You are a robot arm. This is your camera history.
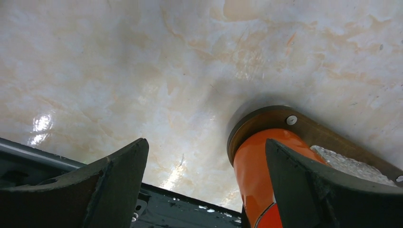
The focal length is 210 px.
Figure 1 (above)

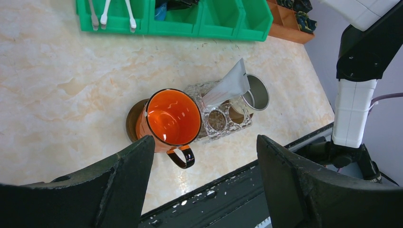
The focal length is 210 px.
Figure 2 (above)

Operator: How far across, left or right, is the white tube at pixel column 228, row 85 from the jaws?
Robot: 0.034 meters right
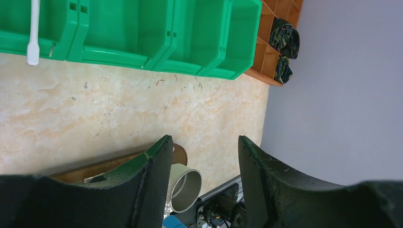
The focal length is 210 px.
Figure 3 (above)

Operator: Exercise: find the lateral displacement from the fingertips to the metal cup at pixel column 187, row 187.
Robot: 0.033 meters left
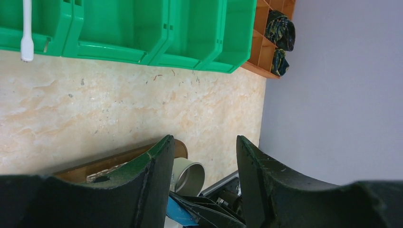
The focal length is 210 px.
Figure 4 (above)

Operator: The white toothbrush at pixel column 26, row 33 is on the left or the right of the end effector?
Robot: left
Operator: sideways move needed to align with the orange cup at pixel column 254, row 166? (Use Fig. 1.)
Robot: 0.047 meters right
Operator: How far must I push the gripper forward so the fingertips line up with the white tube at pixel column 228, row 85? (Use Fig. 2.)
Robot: 0.141 meters
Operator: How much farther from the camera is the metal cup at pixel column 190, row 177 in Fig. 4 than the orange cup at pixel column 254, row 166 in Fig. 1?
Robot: 0.202 meters
